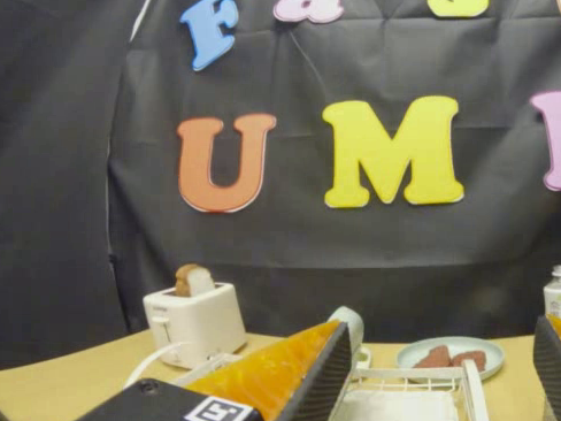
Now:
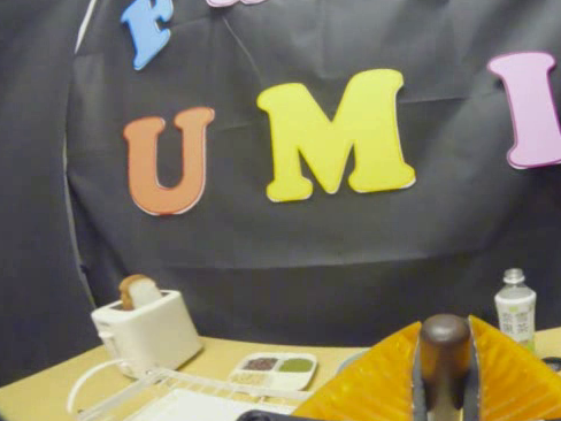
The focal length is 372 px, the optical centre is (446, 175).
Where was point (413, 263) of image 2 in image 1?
[456, 270]
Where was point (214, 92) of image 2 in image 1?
[276, 101]
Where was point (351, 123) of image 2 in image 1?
[409, 142]
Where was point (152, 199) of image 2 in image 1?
[202, 196]
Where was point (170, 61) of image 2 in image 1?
[232, 66]
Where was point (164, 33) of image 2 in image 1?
[228, 39]
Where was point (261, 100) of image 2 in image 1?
[326, 114]
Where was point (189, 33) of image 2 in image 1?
[253, 43]
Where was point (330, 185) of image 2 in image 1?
[386, 196]
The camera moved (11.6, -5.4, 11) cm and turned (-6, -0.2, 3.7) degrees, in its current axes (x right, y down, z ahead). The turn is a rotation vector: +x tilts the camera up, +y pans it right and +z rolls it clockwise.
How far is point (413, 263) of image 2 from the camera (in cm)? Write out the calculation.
Match in image 1: (456, 270)
Lens distortion: too large to triangulate
Depth: about 80.6 cm
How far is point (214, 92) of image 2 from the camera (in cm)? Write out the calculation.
Match in image 1: (276, 101)
Lens distortion: too large to triangulate
Depth: about 77.7 cm
